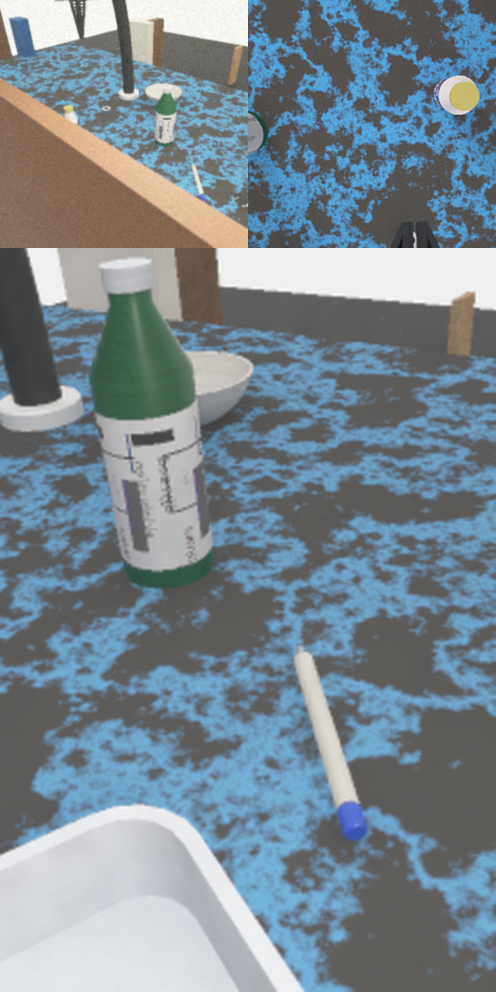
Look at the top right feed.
How far left or right, up or down, and forward or back must the fingertips move to reach the bottle near (x=458, y=95) in mm? Count left and down and forward as positive.
-48, -46, 207

